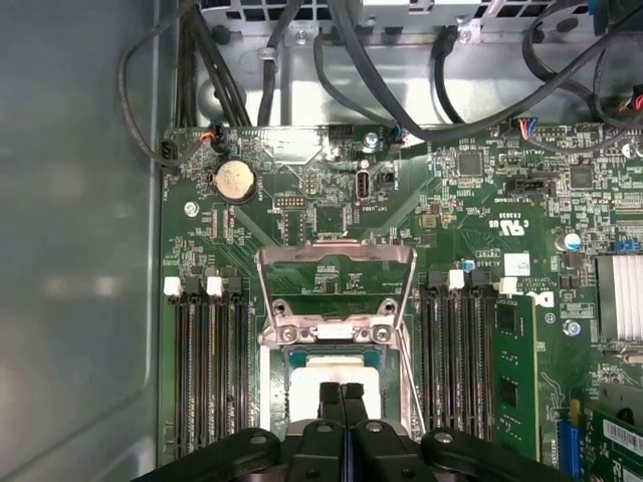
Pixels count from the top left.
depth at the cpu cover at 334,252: 0.204 meters.
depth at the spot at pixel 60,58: 0.132 meters.
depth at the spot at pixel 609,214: 0.205 meters.
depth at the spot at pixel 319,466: 0.089 meters.
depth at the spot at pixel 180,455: 0.197 meters.
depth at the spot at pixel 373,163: 0.209 meters.
